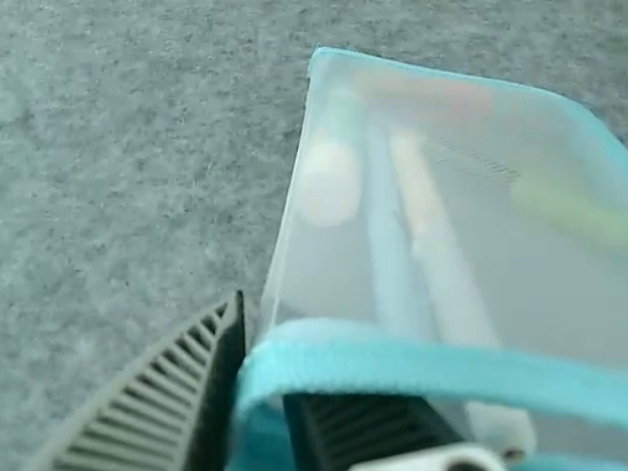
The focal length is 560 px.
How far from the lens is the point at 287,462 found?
0.386 ft

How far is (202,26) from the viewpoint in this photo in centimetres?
26.8

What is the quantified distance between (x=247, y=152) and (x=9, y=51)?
0.428 ft

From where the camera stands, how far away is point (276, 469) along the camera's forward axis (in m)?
0.12

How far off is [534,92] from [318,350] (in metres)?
0.19

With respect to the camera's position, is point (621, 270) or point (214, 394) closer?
point (214, 394)

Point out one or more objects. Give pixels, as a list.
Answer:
- stationery (433, 231)

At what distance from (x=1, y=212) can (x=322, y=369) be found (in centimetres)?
18.6

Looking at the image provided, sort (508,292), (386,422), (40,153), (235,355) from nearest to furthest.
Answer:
(386,422), (235,355), (508,292), (40,153)

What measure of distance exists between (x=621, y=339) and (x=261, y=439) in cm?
13.4

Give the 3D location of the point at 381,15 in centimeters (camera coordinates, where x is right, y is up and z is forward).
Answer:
(3.3, 10.7, 27.0)

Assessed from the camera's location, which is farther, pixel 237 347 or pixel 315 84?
pixel 315 84

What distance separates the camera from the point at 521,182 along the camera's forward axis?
21.1 centimetres

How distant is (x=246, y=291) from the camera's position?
0.21 meters

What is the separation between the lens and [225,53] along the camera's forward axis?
261 mm

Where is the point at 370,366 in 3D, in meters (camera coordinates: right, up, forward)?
(0.010, -0.023, 0.097)

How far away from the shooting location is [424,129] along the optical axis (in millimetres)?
223

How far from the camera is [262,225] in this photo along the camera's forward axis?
222mm
